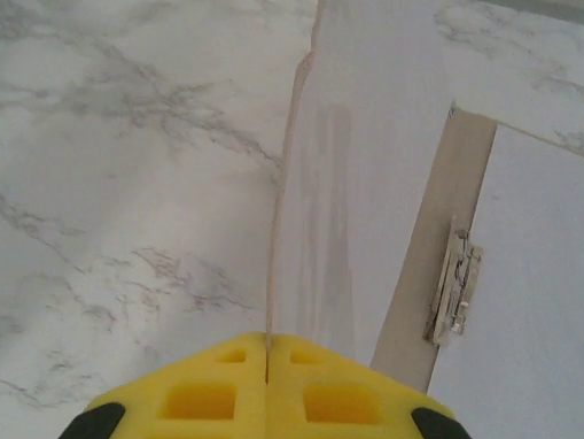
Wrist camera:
Q: Quick one: depth of pixel <371, 405>?
[a] 1.8 centimeters
[b] 6.7 centimeters
[c] 12.8 centimeters
[d] 3.5 centimeters
A: b
Q: Compared with pixel <577, 292>, is pixel <150, 46> closer to the camera?
[a] No
[b] Yes
A: a
Q: Quick one: depth of pixel <275, 186>?
[a] 68.1 centimeters
[b] 35.8 centimeters
A: b
